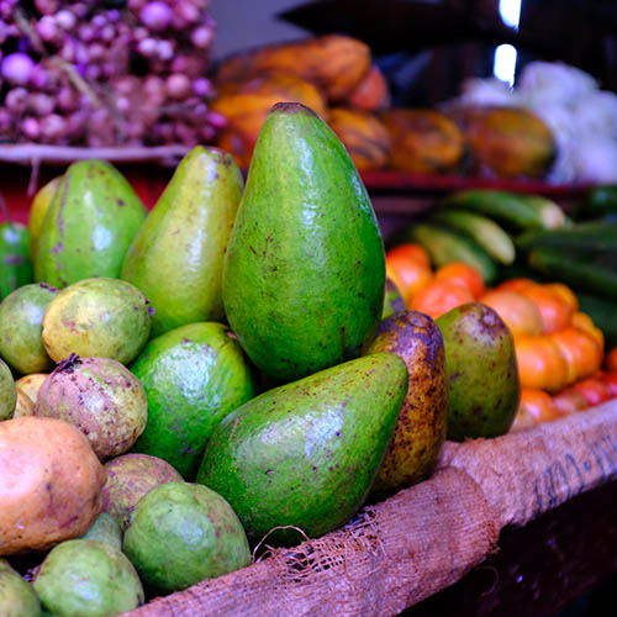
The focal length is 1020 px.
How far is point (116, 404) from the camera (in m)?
0.590
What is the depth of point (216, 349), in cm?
63.4
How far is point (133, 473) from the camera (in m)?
0.587
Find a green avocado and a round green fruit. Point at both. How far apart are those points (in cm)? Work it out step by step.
Green avocado: at (302, 251), depth ≈ 61.0 cm
Round green fruit: at (184, 537), depth ≈ 55.5 cm
Gap in the image plane ≈ 17.1 cm
Depth gap = 61.0 - 55.5 = 5.5 cm
Total distance = √(gap in the image plane² + depth gap²) = √(17.1² + 5.5²) = 18.0 cm
